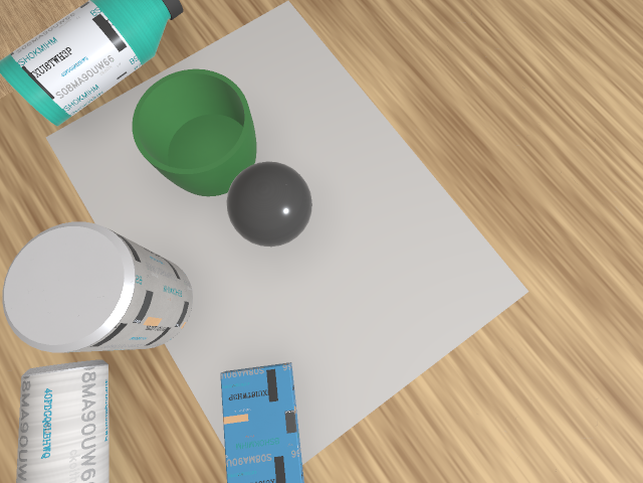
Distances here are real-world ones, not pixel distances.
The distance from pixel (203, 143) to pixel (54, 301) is 18.7 cm.
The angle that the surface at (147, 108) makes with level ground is 88 degrees.
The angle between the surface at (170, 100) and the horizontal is 88 degrees.
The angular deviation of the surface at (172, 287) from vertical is 0 degrees.
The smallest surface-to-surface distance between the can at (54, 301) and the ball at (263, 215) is 5.5 cm.
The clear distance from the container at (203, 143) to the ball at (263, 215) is 0.6 cm.
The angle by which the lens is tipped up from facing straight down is 14 degrees.
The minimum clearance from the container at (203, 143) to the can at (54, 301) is 5.8 cm.
